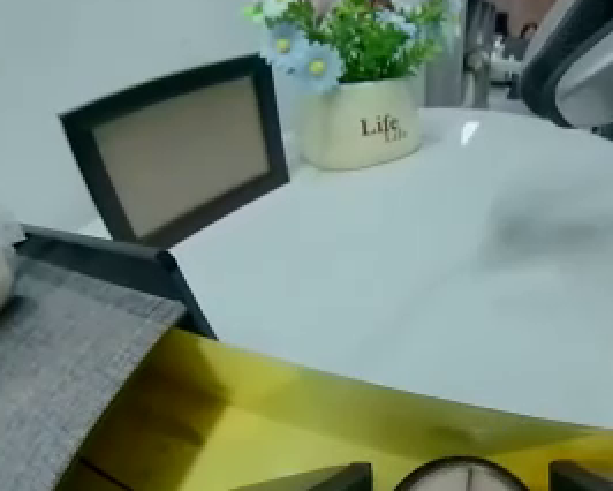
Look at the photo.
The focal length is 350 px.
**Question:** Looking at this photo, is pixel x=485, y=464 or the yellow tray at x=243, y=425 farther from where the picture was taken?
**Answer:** yellow tray at x=243, y=425

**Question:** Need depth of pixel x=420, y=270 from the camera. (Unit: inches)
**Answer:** 7.9

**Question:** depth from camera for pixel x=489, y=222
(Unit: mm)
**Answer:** 231

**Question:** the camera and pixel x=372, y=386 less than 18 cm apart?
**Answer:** Yes

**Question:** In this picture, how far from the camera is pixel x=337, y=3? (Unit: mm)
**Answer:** 265

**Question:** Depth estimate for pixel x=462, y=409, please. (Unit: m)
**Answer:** 0.080

